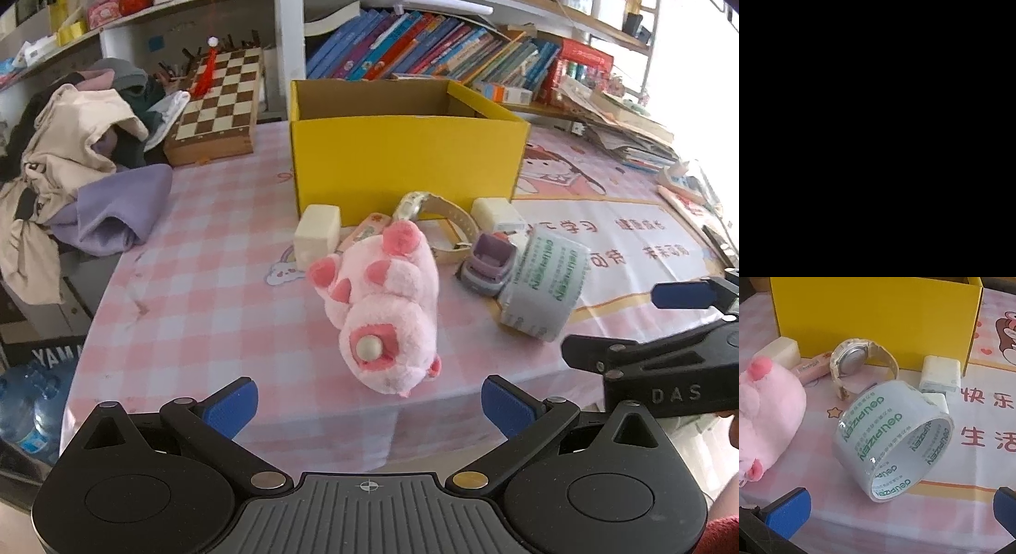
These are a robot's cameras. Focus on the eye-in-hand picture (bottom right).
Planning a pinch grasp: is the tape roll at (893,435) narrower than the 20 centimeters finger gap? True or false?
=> True.
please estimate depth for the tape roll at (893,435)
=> About 17.1 centimeters.
